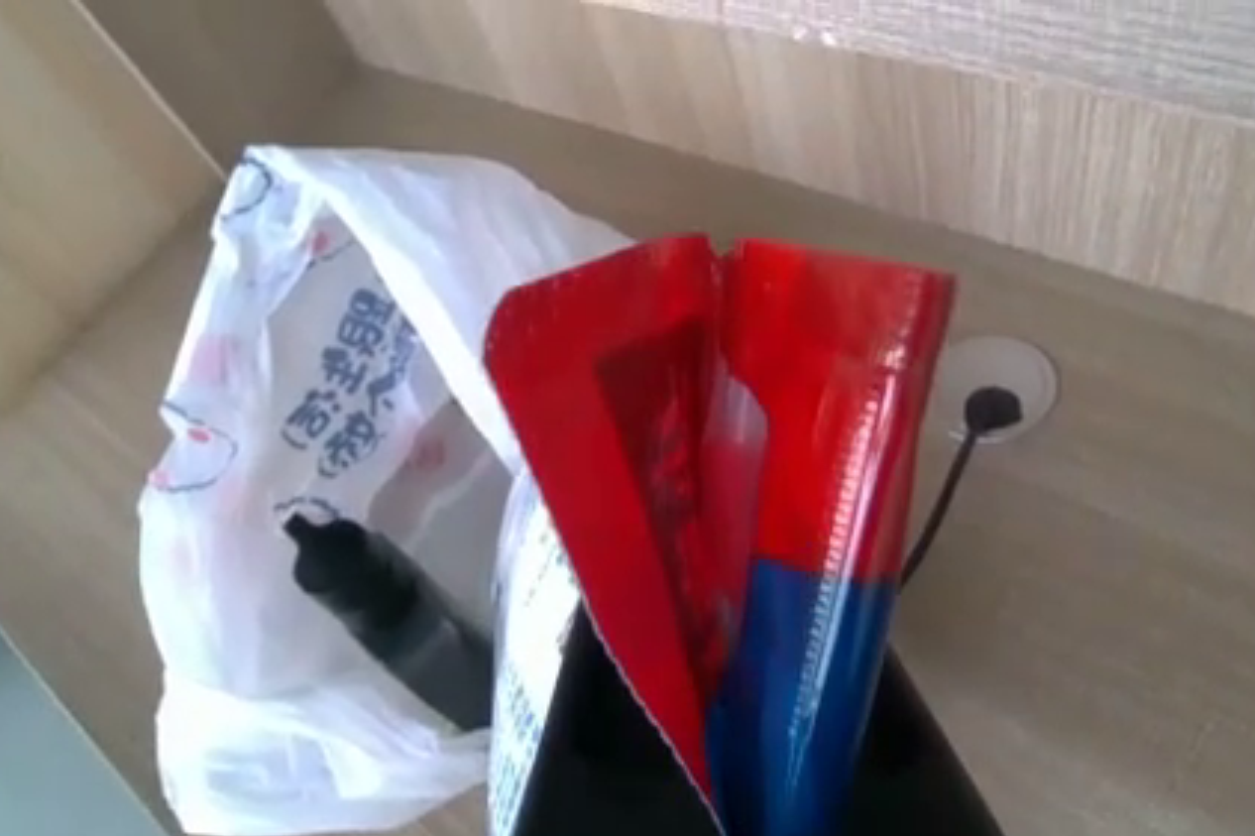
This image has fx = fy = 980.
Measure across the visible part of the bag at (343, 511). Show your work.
Real size ≈ 30.4 cm
Endpoints: (259, 834), (436, 155)
Size in the image = sqrt((436 - 259)^2 + (834 - 155)^2) = 702 px
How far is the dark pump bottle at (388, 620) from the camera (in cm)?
36.1
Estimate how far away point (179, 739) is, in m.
0.412
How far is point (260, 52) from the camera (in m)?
0.705
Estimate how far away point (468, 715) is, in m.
0.394
